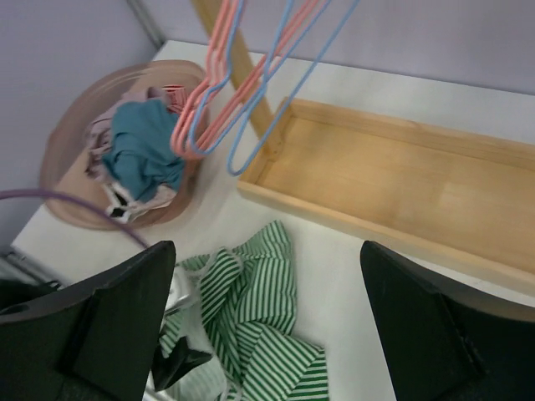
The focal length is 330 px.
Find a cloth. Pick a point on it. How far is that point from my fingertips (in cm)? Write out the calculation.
Where the fingertips would meet: at (266, 246), depth ≈ 14.9 cm
Cloth: at (140, 160), depth ≈ 61.5 cm
Forward = object depth − fingertip depth = 61.5 − 14.9 = 46.6 cm
Right of the fingertips ≈ -24.5 cm
Down from the fingertips ≈ -10.1 cm
Total distance = √(forward² + right² + down²) = √(46.6² + (-24.5)² + (-10.1)²) = 53.6 cm
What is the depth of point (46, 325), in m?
0.06
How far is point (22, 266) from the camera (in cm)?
72.2
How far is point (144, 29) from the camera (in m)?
0.95
